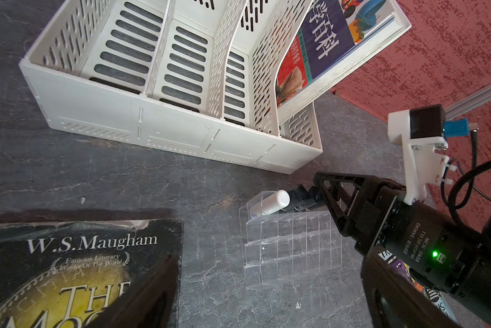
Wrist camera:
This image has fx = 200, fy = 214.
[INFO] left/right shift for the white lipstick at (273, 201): 3 mm to the right
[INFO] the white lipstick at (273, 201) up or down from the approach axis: down
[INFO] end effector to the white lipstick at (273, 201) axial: 114 mm
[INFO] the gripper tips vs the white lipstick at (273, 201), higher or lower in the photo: lower
